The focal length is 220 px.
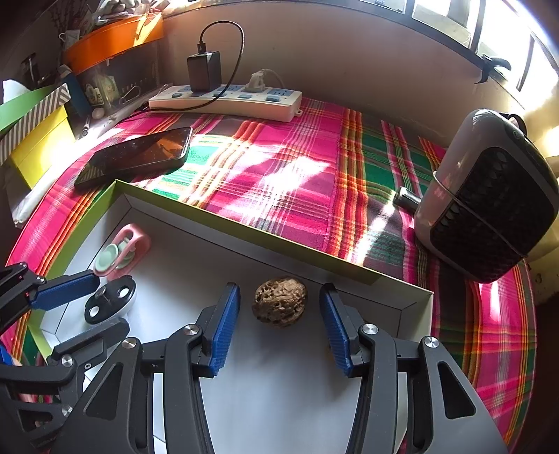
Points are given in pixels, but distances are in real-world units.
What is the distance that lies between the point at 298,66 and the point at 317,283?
1.286 feet

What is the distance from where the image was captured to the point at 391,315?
121 millimetres

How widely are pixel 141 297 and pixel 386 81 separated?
45.1 cm

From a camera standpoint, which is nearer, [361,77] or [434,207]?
[434,207]

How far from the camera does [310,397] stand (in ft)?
0.311

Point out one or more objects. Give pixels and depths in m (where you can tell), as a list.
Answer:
- brown walnut (280, 302): 0.100 m
- orange shelf (112, 38)
- yellow box (42, 147)
- grey heater (489, 196)

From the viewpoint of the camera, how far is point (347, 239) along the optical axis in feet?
0.519

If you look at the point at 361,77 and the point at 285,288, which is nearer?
the point at 285,288

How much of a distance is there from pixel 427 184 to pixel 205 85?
339mm

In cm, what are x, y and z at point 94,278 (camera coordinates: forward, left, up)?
(10.5, 12.5, -3.0)

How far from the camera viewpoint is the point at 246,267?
0.137 m

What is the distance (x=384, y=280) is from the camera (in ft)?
0.343

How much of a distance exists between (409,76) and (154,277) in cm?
45.4

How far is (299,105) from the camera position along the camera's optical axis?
0.273 meters

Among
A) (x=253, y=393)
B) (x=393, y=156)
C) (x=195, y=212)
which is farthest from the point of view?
(x=393, y=156)

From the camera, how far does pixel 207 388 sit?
0.310ft

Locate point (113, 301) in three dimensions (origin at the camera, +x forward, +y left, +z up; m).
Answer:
(0.096, 0.099, -0.040)

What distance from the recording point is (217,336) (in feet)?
0.246
